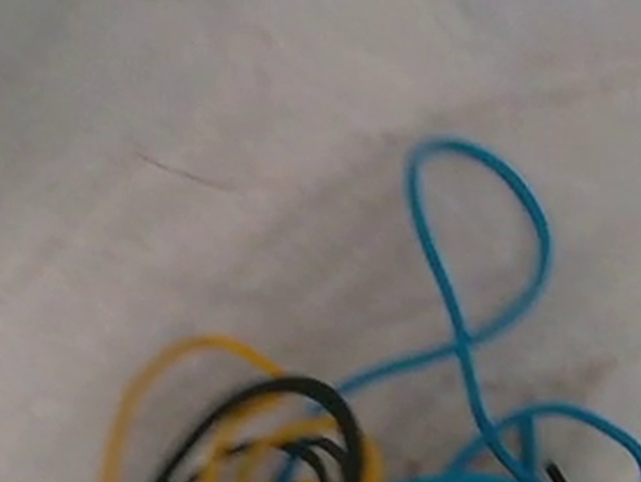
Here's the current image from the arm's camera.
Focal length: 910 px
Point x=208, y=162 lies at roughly 154 mm from the camera.
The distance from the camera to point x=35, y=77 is 155 mm.
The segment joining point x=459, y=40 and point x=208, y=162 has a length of 45 mm.
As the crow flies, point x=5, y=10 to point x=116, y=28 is 20 mm.
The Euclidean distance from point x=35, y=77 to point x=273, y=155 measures 43 mm.
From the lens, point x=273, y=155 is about 154 mm away.
